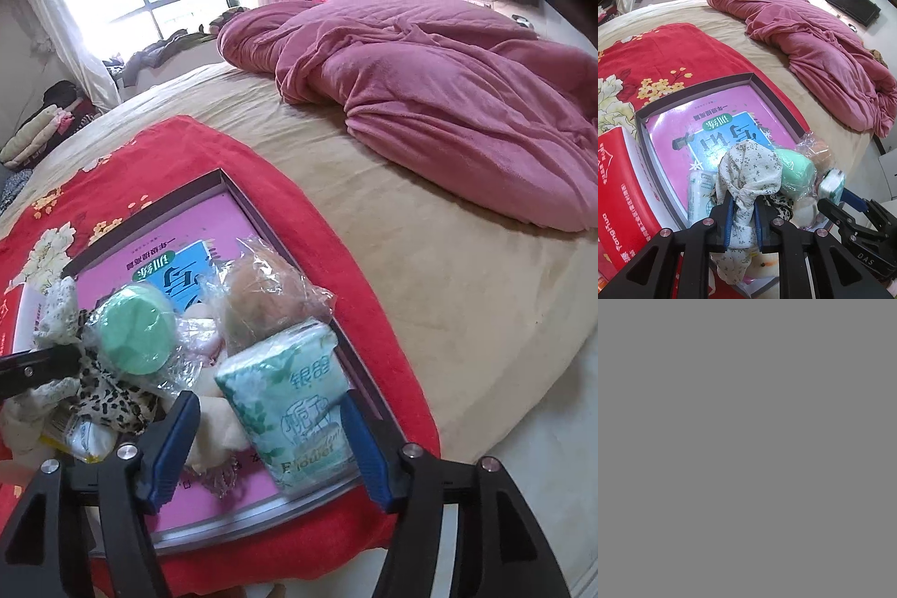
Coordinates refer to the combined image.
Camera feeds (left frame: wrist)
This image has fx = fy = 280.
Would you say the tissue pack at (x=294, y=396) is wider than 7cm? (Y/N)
N

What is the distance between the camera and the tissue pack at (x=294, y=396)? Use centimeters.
11.0

